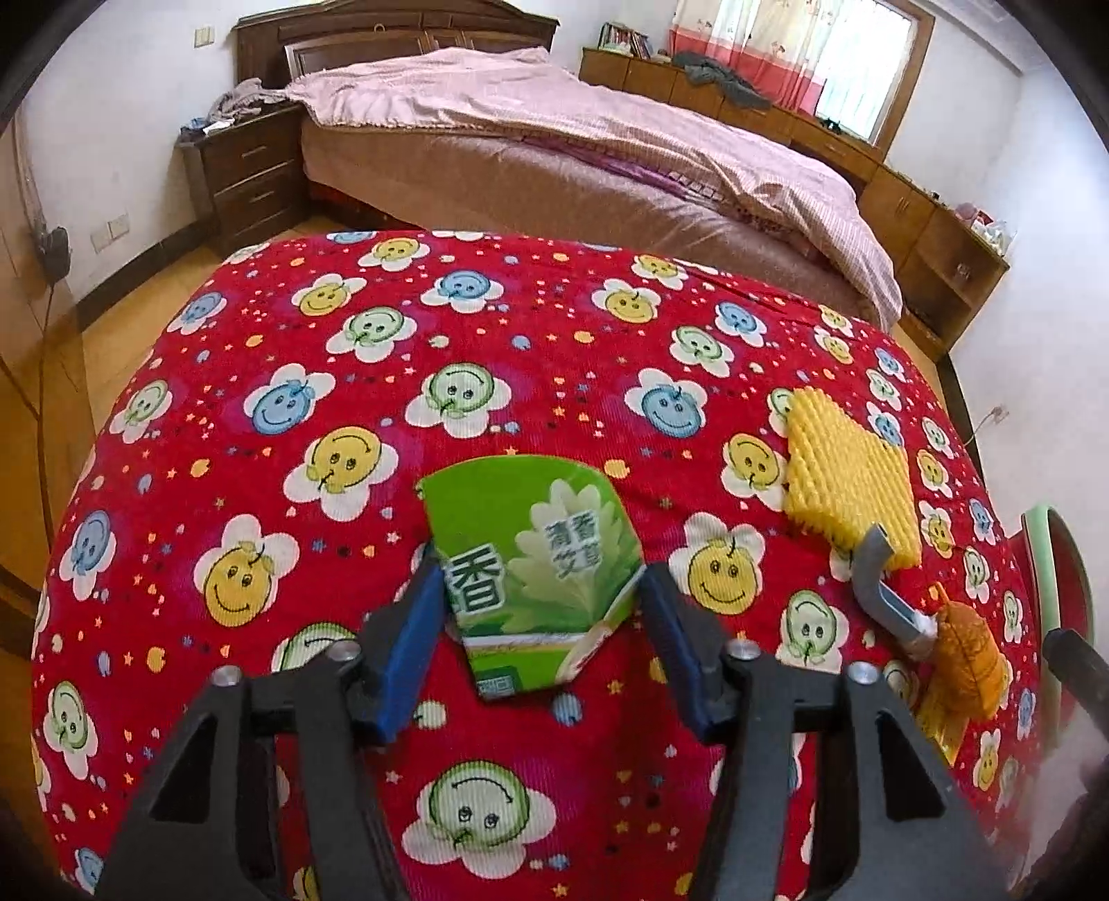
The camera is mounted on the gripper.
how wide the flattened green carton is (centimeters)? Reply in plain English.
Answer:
A grasp on the flattened green carton requires a jaw opening of about 5.4 centimeters.
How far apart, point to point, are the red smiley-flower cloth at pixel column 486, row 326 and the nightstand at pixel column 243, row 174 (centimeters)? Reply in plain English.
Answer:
A straight line from the red smiley-flower cloth at pixel column 486, row 326 to the nightstand would be 157.0 centimeters long.
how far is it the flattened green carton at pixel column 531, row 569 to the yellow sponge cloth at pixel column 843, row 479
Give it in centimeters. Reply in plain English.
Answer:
Measured point to point, the flattened green carton and the yellow sponge cloth at pixel column 843, row 479 are 13.5 centimeters apart.
